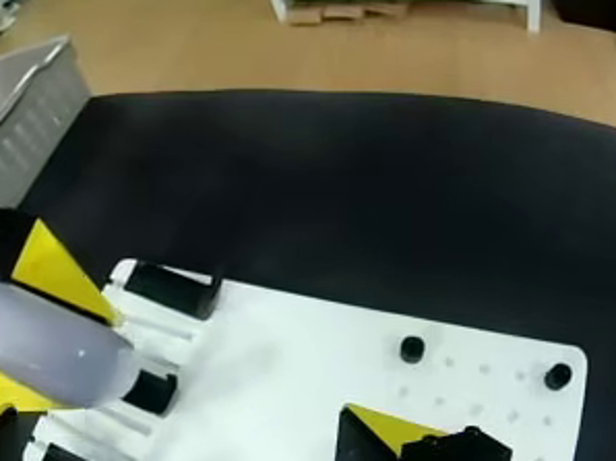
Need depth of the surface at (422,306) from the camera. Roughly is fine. 23 cm.
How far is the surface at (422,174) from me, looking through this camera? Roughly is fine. 28 cm.
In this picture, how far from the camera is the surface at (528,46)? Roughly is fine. 147 cm.
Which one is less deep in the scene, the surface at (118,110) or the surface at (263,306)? The surface at (263,306).
